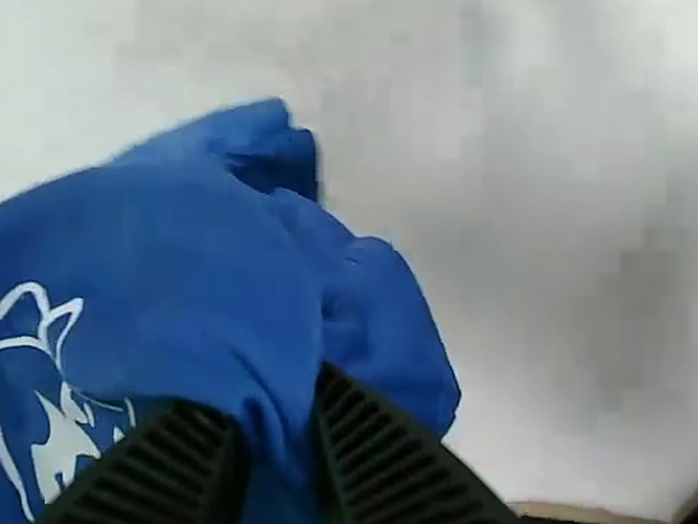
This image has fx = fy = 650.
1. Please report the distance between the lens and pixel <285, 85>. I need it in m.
Close to 0.255m.
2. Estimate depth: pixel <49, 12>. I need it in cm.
Approximately 26.2cm.
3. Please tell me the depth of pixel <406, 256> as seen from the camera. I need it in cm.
25.8cm or so.
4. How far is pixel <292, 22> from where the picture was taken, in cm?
Approximately 25.3cm.
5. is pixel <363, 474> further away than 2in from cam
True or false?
True.
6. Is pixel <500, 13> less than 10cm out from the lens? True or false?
False.
